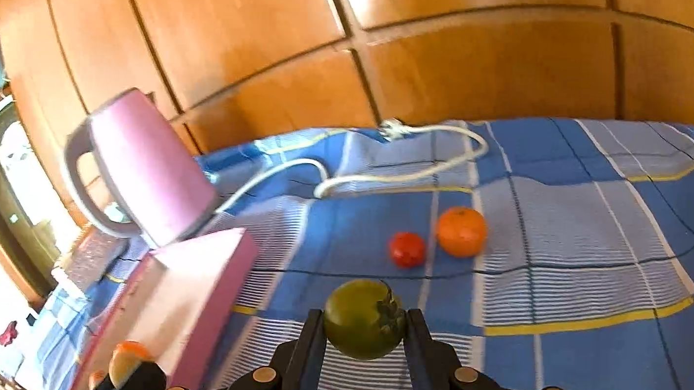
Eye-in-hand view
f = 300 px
Which side of the pink kettle, right or left, should a spoon go if it must sit between the pink kettle and the orange at pixel (460,231) in the picture?
right

If the pink kettle got shoved toward the green tomato at pixel (363,319), would it move to the right from the camera's view?
yes

If the lens is focused on the pink kettle, should I tell the photographer to turn the focus nearer or farther to sharpen the green tomato at pixel (363,319)?
nearer

Viewed upside down, would the green tomato at pixel (363,319) look higher in the photo than the orange at pixel (460,231)?
yes

To make 'the pink kettle is ___ the camera than the orange at pixel (460,231)' false, which would you put in the blank, farther from or closer to?
closer to

